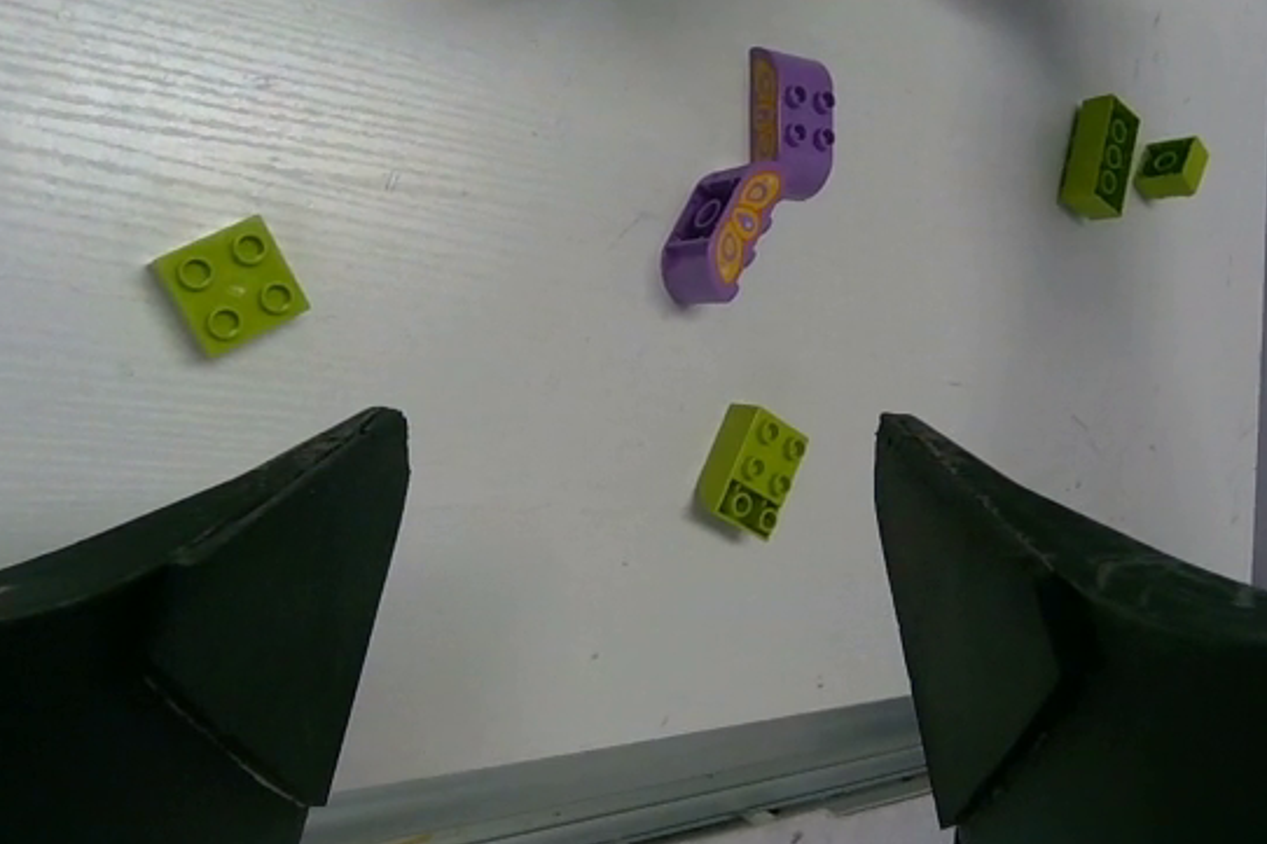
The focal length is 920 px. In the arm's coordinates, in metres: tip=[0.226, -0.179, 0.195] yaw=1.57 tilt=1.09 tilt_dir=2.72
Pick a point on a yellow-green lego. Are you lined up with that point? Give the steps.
Yellow-green lego: at (232, 286)
Where the gripper would land if lowered straight down: (312, 406)
Error right in the image ≈ -0.029 m
Error up in the image ≈ 0.035 m
Image right, in the arm's axes = (cos(yaw), sin(yaw)) = (cos(1.57), sin(1.57)) = (0.001, 1.000)
Image up, in the arm's axes = (-sin(yaw), cos(yaw)) = (-1.000, 0.001)
Move = error right × image right + error up × image up = -0.029 × (0.001, 1.000) + 0.035 × (-1.000, 0.001) = (-0.035, -0.029) m
New position = tip + move = (0.226, -0.179) + (-0.035, -0.029) = (0.191, -0.208) m
Length of the move = √((-0.035)² + (-0.029)²) = 0.045 m
Lined up (within 0.02 m)? 0.045 ≥ 0.02, so no
